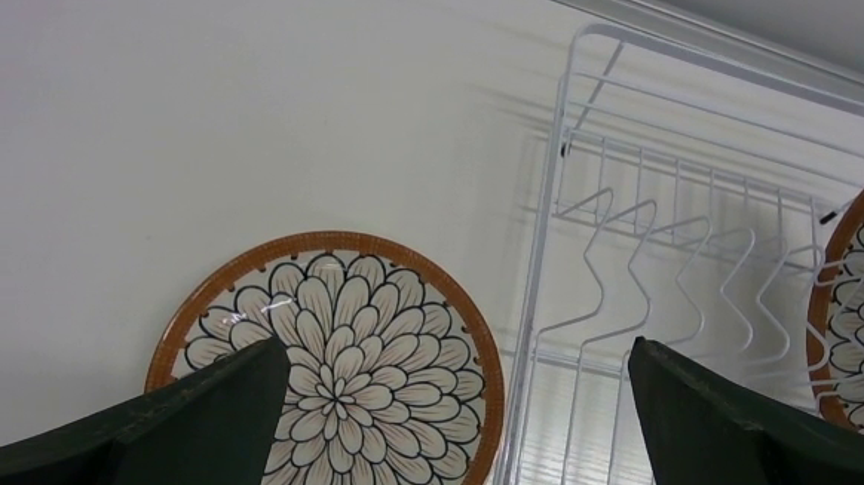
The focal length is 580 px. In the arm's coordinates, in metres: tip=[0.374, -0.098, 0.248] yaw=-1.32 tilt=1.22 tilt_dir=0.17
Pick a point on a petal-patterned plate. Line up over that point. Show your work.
Petal-patterned plate: pixel (388, 436)
Going straight down, the gripper lands at: (382, 432)
Error right in the picture ≈ 0.004 m
Error up in the picture ≈ -0.002 m
Picture right, in the arm's axes = (cos(yaw), sin(yaw)) = (cos(-1.32), sin(-1.32)) = (0.248, -0.969)
Picture up, in the arm's axes = (-sin(yaw), cos(yaw)) = (0.969, 0.248)
Move = error right * picture right + error up * picture up = 0.004 * (0.248, -0.969) + (-0.002) * (0.969, 0.248) = (-0.001, -0.004) m
New position = tip + move = (0.374, -0.098) + (-0.001, -0.004) = (0.373, -0.102) m
Length of the move = sqrt((-0.001)^2 + (-0.004)^2) = 0.004 m
Lined up before the move (within 0.02 m)? 0.004 < 0.02, so yes
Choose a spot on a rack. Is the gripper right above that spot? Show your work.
Rack: pixel (688, 209)
Going straight down, the gripper lands at: (382, 432)
Error right in the picture ≈ 0.236 m
Error up in the picture ≈ 0.178 m
Picture right, in the arm's axes = (cos(yaw), sin(yaw)) = (cos(-1.32), sin(-1.32)) = (0.248, -0.969)
Picture up, in the arm's axes = (-sin(yaw), cos(yaw)) = (0.969, 0.248)
Move = error right * picture right + error up * picture up = 0.236 * (0.248, -0.969) + 0.178 * (0.969, 0.248) = (0.231, -0.185) m
New position = tip + move = (0.374, -0.098) + (0.231, -0.185) = (0.605, -0.283) m
Length of the move = sqrt(0.231^2 + (-0.185)^2) = 0.296 m
Lined up (within 0.02 m)? 0.296 >= 0.02, so no
